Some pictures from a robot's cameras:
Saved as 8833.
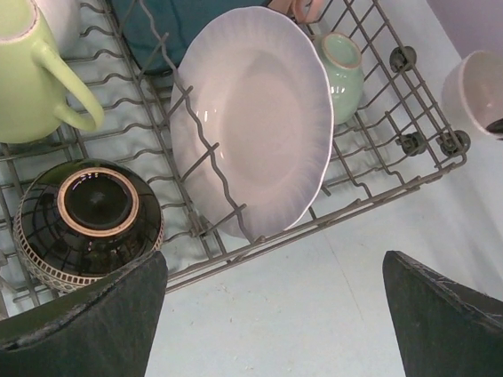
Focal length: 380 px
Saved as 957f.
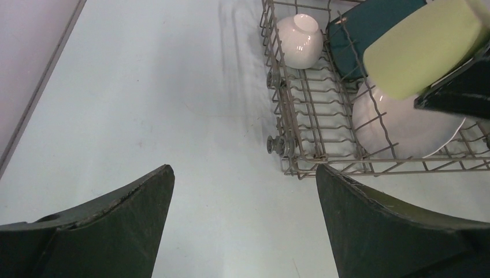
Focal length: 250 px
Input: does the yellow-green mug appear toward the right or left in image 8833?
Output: left
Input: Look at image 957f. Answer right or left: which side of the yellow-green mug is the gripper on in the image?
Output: left
